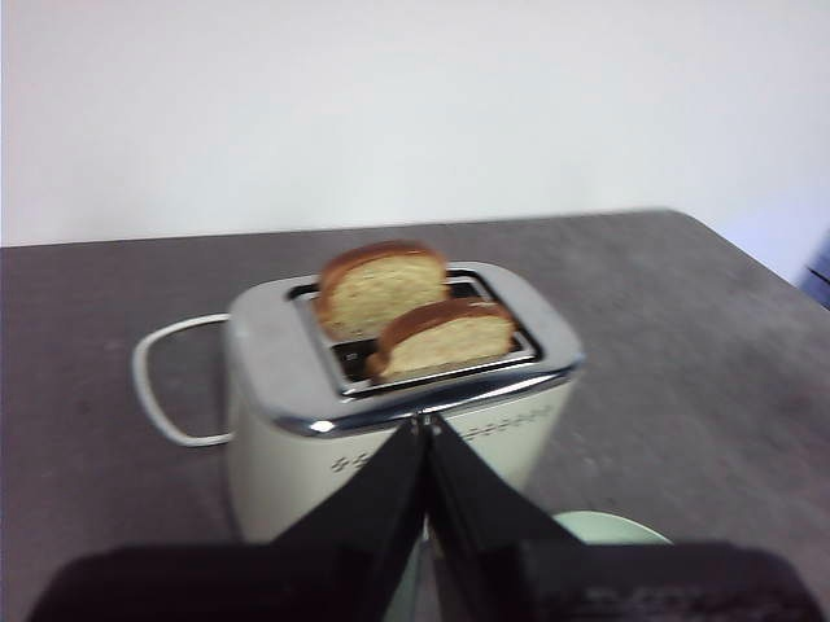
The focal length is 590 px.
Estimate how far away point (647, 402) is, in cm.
69.2
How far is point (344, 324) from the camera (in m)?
0.414
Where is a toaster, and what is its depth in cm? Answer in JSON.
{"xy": [309, 417], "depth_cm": 34.2}
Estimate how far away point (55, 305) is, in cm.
62.7
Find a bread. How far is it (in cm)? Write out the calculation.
Position in the image: (448, 333)
Edges: (376, 351), (511, 318)
Size in pixels = √((511 − 376)² + (351 − 318)²) = 139 px
Physical size ≈ 9.6 cm
Distance = focal length × physical size / size in pixels = 590 × 9.6 / 139 = 40.7 cm
